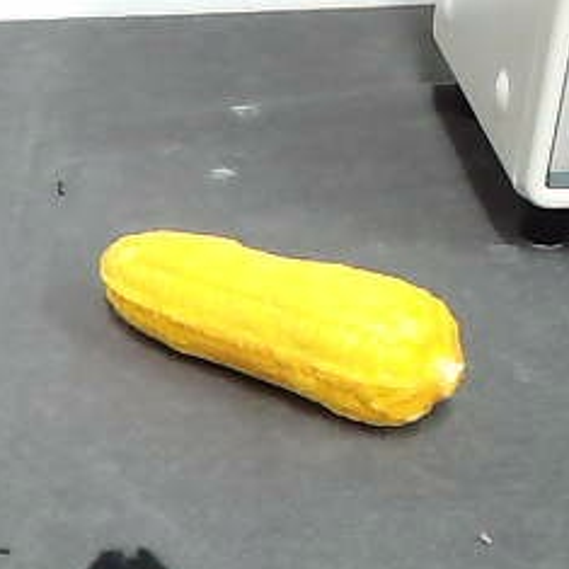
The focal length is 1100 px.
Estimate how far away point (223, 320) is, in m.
0.357
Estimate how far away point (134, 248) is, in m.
0.391
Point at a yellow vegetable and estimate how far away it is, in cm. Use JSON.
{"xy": [282, 323], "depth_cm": 34.3}
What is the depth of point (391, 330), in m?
0.327
